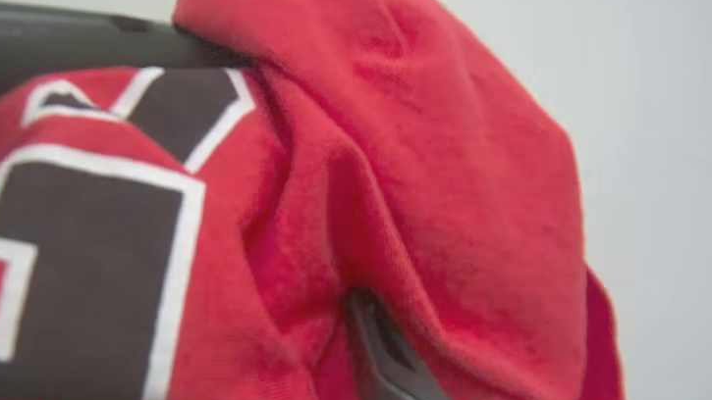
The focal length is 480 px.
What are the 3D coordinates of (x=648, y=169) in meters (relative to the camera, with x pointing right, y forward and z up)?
(0.290, 0.554, 0.028)

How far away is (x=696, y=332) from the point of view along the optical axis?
1.721 ft

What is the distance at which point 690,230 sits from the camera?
0.531 m

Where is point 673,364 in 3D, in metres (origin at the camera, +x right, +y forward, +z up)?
(0.323, 0.536, -0.170)

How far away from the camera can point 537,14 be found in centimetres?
62.2

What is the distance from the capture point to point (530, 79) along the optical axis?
626mm

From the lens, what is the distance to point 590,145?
587 mm

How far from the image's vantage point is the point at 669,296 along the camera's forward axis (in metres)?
0.541

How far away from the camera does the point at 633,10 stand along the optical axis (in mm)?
561

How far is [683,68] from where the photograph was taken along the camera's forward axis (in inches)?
21.10

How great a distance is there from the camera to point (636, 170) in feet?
1.839

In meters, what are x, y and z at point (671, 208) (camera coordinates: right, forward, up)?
(0.307, 0.540, -0.011)
